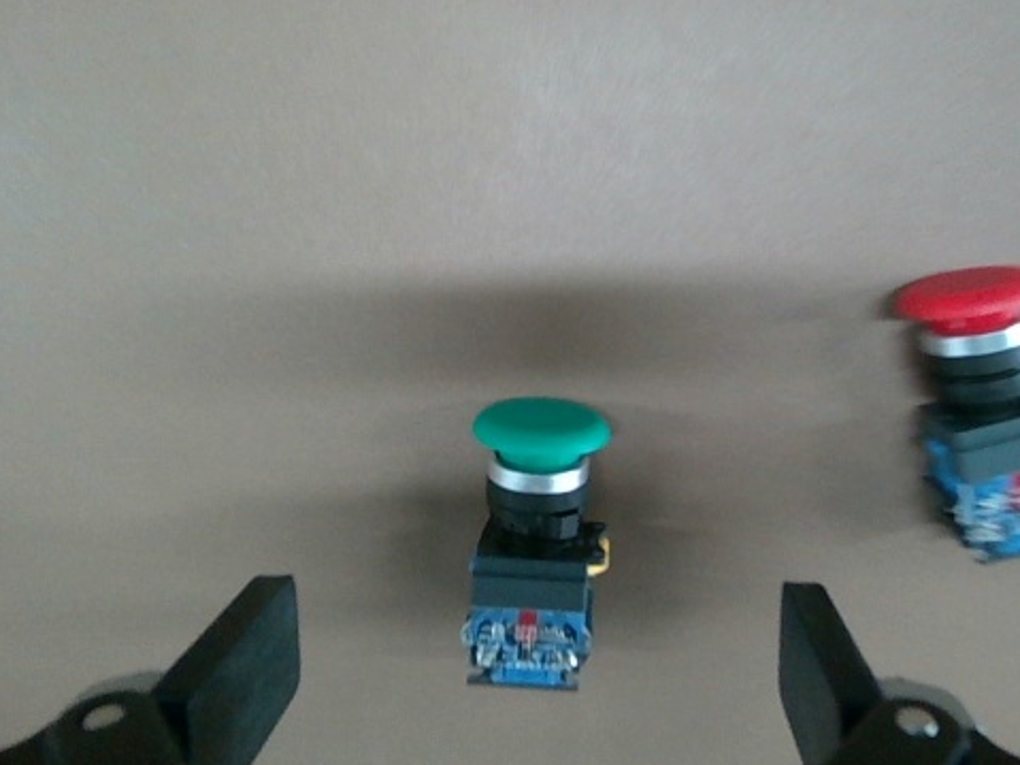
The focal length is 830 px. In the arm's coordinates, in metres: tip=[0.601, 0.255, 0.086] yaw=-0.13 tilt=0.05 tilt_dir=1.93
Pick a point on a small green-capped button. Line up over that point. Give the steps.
Small green-capped button: at (537, 433)
Going straight down, the gripper lands at: (566, 499)
Offset right in the image ≈ -0.008 m
Offset up in the image ≈ 0.018 m
Image right, in the arm's axes = (cos(yaw), sin(yaw)) = (cos(-0.13), sin(-0.13)) = (0.992, -0.130)
Image up, in the arm's axes = (-sin(yaw), cos(yaw)) = (0.130, 0.992)
Move = offset right · image right + offset up · image up = -0.008 · (0.992, -0.130) + 0.018 · (0.130, 0.992) = (-0.006, 0.019) m
Goal = tip + move = (0.601, 0.255) + (-0.006, 0.019) = (0.595, 0.274) m
Length of the move = √((-0.006)² + 0.019²) = 0.01992 m
Lined up before moving (within 0.02 m)? 0.01992 < 0.02, so yes
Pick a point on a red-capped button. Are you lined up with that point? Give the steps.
Red-capped button: at (967, 301)
Going straight down, the gripper lands at: (566, 499)
Offset right in the image ≈ 0.111 m
Offset up in the image ≈ 0.054 m
Image right, in the arm's axes = (cos(yaw), sin(yaw)) = (cos(-0.13), sin(-0.13)) = (0.992, -0.130)
Image up, in the arm's axes = (-sin(yaw), cos(yaw)) = (0.130, 0.992)
Move = offset right · image right + offset up · image up = 0.111 · (0.992, -0.130) + 0.054 · (0.130, 0.992) = (0.117, 0.039) m
Goal = tip + move = (0.601, 0.255) + (0.117, 0.039) = (0.718, 0.294) m
Length of the move = √(0.117² + 0.039²) = 0.123 m
Lined up (within 0.02 m)? 0.123 ≥ 0.02, so no
